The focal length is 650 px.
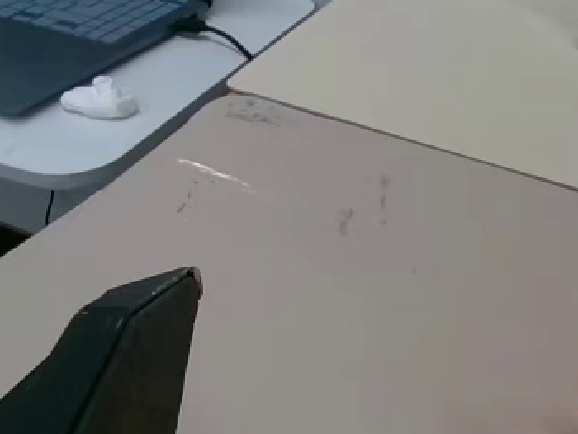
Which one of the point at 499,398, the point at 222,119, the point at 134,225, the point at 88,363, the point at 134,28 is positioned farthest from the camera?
the point at 134,28

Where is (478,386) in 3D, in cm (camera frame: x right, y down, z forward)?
(5.1, 4.6, 17.1)

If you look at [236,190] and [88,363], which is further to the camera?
[236,190]

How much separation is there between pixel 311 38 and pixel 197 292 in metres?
0.284

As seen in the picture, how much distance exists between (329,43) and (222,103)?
0.088 metres

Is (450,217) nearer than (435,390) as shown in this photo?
No

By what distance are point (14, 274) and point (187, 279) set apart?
120 millimetres

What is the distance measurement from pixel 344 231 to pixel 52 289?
9.5 cm

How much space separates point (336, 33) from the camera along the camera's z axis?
37.3 cm

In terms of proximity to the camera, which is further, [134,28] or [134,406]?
[134,28]

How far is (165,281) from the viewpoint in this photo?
9.4 cm

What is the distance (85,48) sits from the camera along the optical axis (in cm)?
51.6

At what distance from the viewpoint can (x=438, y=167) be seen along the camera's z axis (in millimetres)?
266

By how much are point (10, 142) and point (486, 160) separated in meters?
0.295

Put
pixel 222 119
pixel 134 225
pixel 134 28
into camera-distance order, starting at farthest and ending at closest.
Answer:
pixel 134 28, pixel 222 119, pixel 134 225

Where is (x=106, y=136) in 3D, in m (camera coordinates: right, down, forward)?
(-0.114, -0.051, 0.430)

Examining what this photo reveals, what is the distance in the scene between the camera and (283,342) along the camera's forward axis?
0.183 m

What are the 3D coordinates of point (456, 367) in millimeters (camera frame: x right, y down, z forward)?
(47, 42, 178)

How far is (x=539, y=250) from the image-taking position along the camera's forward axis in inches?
8.85

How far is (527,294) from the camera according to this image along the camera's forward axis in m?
0.205

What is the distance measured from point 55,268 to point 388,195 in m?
0.119

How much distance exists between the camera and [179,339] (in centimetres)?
9.5

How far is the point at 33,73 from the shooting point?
0.478 meters
